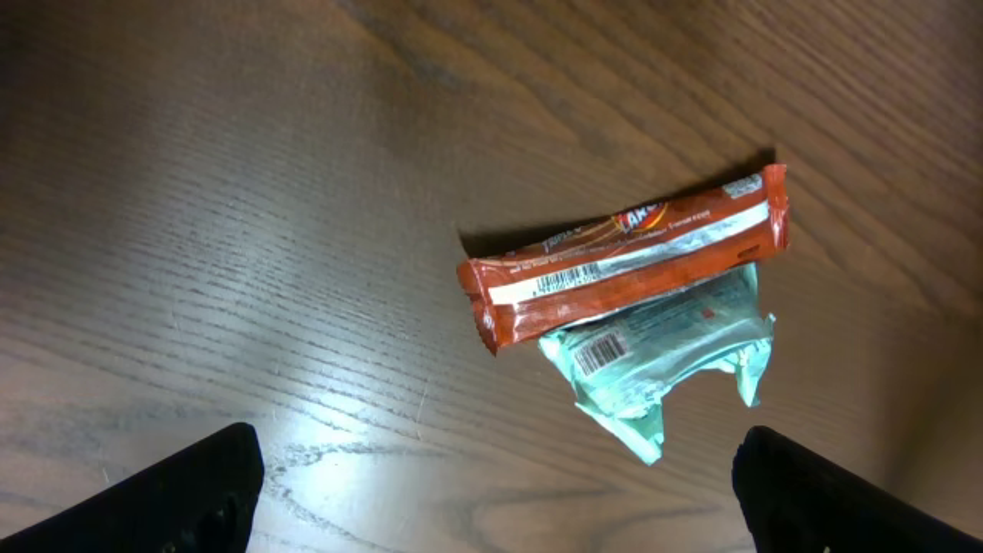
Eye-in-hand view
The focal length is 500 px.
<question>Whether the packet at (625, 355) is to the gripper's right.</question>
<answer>yep</answer>
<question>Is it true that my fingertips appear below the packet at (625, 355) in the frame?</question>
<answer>yep</answer>
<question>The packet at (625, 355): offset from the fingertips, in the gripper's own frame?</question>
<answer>6.4 cm to the right, 7.0 cm down and 13.3 cm forward</answer>
